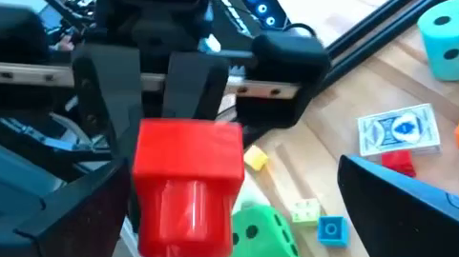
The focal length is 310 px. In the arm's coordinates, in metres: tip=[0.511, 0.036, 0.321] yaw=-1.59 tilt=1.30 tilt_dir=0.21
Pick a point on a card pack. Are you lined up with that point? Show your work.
Card pack: at (397, 130)
Where the gripper would land if lowered vertically: (244, 174)
Offset right in the picture ~ 0.056 m
Offset up in the picture ~ 0.235 m
Picture right, in the arm's axes = (cos(yaw), sin(yaw)) = (cos(-1.59), sin(-1.59)) = (-0.019, -1.000)
Picture up, in the arm's axes = (-sin(yaw), cos(yaw)) = (1.000, -0.019)
Move = offset right * picture right + offset up * picture up = 0.056 * (-0.019, -1.000) + 0.235 * (1.000, -0.019) = (0.234, -0.060) m
Target = tip + move = (0.511, 0.036) + (0.234, -0.060) = (0.745, -0.024) m
Length of the move = sqrt(0.234**2 + (-0.060)**2) = 0.242 m
Lined up (within 0.02 m)? 0.242 >= 0.02, so no
